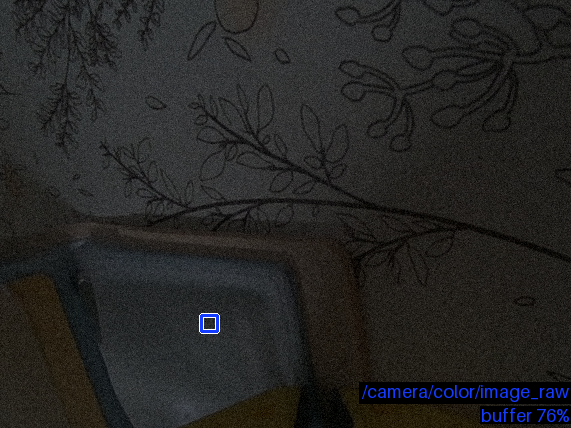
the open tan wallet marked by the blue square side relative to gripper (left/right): left
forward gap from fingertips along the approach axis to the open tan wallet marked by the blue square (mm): 10
